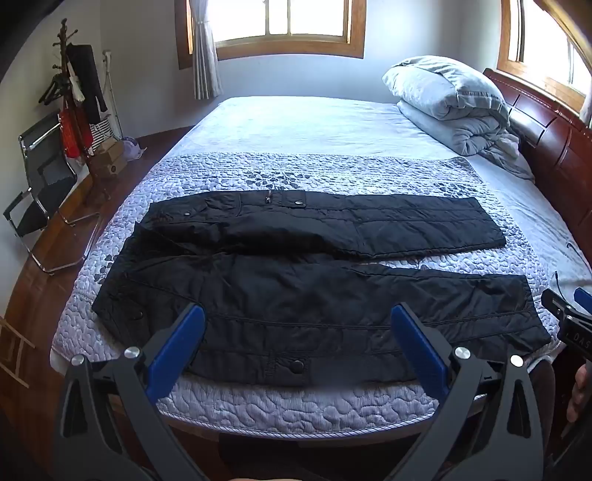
Query: Locate the bed with one point.
Result: column 296, row 122
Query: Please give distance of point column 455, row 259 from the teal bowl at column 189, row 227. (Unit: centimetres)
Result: I don't see a teal bowl.
Query: In terms of depth, which comes first from the camera: point column 121, row 239 or point column 377, row 192?
Result: Of point column 377, row 192 and point column 121, row 239, the one nearer the lens is point column 121, row 239.
Query: Looking at this photo, would you say point column 221, row 425 is nearer to the camera than point column 315, row 235? True or false?
Result: true
